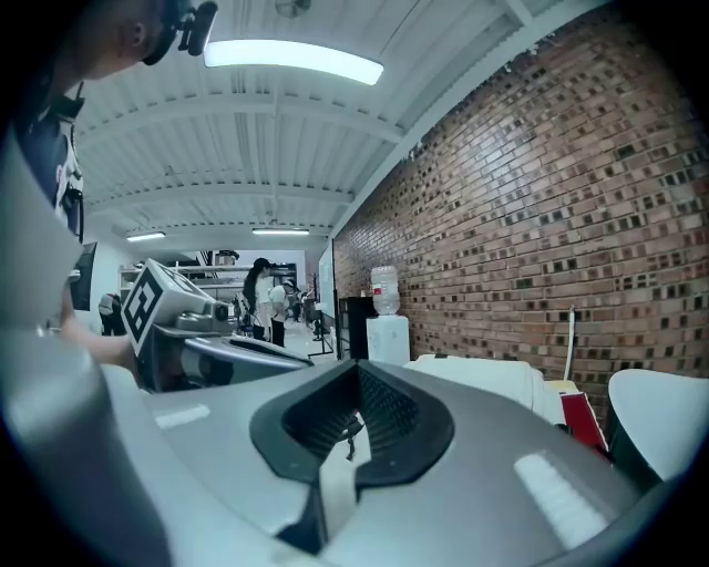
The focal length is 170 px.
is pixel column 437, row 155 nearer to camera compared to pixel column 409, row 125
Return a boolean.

True

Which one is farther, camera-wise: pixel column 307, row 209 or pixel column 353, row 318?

pixel column 307, row 209

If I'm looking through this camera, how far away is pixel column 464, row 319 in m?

1.00

